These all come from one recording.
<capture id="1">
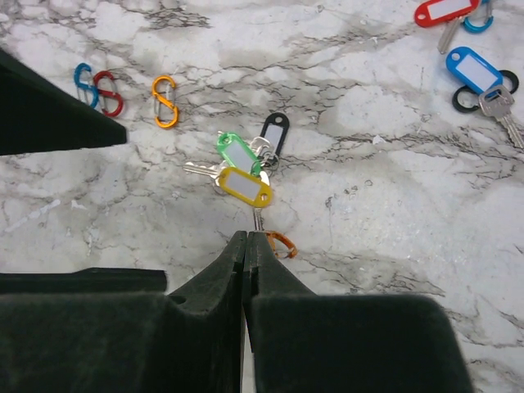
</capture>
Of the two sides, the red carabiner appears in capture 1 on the left.
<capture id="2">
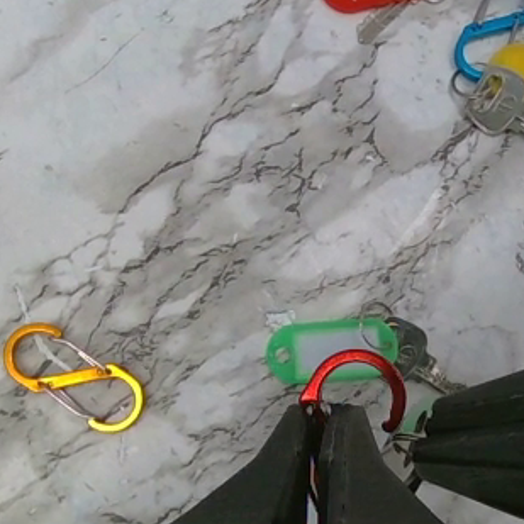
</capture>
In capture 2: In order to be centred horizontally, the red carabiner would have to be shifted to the left.
